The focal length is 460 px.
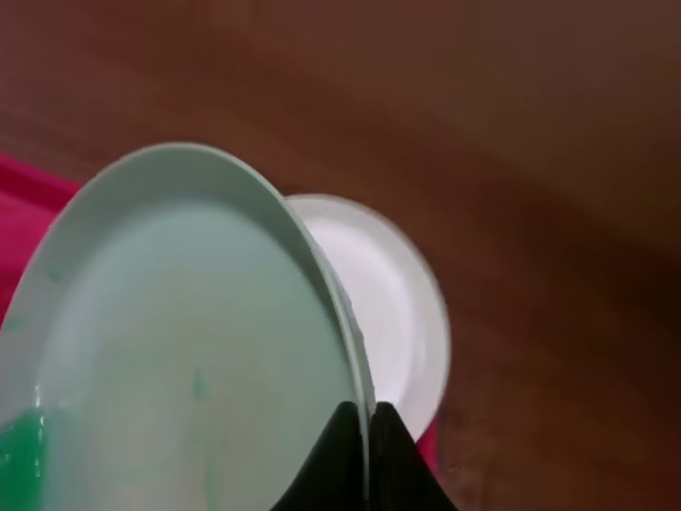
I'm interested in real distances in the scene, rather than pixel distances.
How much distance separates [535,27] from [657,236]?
42.8cm

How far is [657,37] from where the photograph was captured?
41.4cm

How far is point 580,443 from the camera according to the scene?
0.42 metres

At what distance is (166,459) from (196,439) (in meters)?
0.01

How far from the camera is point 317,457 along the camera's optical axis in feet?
0.23

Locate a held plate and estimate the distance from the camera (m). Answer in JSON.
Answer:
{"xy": [186, 371], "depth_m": 0.138}

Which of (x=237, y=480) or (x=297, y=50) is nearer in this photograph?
(x=237, y=480)

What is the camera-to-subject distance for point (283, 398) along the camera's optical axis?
0.382ft

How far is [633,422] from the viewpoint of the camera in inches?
18.57

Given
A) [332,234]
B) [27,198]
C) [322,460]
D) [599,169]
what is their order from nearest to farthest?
[322,460], [27,198], [332,234], [599,169]

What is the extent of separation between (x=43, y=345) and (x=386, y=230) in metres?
0.23

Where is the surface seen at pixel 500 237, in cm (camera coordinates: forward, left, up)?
(49.7, -17.6, 2.0)

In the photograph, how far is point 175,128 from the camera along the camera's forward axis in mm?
351

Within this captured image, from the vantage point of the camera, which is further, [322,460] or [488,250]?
[488,250]

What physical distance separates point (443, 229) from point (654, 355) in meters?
0.34

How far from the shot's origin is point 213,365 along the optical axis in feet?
0.43

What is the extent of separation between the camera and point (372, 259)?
344 mm

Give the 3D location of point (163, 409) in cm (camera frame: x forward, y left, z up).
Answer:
(14.2, 5.3, -4.7)
